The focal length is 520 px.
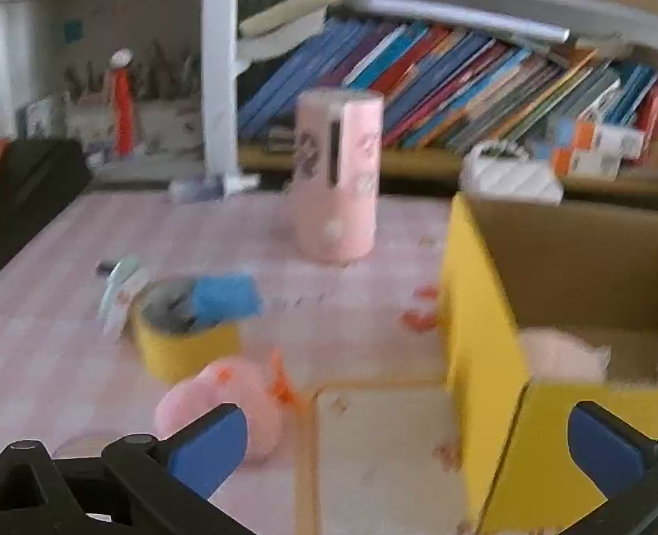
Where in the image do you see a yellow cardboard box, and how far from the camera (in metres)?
(481, 359), 0.276 metres

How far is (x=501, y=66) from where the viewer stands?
68.4cm

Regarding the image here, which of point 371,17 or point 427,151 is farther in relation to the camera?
point 427,151

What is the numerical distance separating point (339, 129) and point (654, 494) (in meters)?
0.42

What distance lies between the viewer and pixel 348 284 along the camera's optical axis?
19.37 inches

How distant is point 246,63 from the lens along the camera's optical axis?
694 mm

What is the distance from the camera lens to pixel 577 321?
1.390 ft

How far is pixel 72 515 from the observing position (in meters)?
0.07

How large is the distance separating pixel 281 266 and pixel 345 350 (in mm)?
148

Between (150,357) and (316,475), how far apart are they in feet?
0.50

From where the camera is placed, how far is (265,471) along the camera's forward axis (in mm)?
299

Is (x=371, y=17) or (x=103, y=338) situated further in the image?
(x=371, y=17)

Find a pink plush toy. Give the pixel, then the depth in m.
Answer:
[561,352], 0.297 m

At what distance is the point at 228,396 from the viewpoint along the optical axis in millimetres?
295

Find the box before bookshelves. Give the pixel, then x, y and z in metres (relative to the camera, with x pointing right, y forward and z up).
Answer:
(617, 458), at (0.062, 0.096, -0.042)

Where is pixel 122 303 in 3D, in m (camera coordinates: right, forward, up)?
(-0.163, 0.386, -0.027)

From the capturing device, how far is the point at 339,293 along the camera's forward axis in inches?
18.82

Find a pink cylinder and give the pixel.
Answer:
[338,174]

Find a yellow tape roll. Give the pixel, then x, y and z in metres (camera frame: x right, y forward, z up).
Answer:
[184,342], at (-0.101, 0.352, -0.051)

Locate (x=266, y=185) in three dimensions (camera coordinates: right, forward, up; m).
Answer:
(-0.087, 0.709, 0.111)

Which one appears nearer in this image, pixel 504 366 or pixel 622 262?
pixel 504 366

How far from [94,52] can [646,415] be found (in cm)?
103.2
